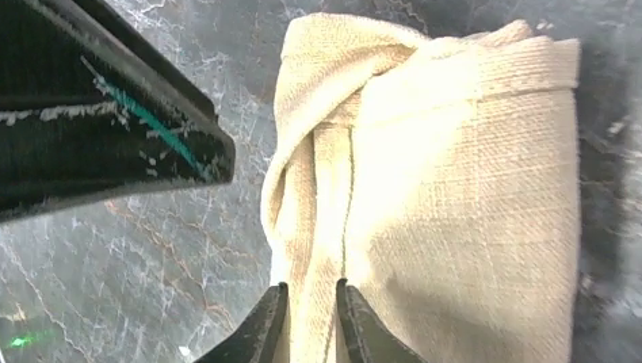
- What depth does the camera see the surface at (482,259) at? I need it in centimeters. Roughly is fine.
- 13cm
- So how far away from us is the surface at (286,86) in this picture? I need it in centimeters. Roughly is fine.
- 16cm
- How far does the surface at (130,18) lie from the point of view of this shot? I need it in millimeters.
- 266mm
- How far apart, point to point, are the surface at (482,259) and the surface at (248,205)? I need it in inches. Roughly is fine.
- 4in
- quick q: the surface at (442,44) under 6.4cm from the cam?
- no
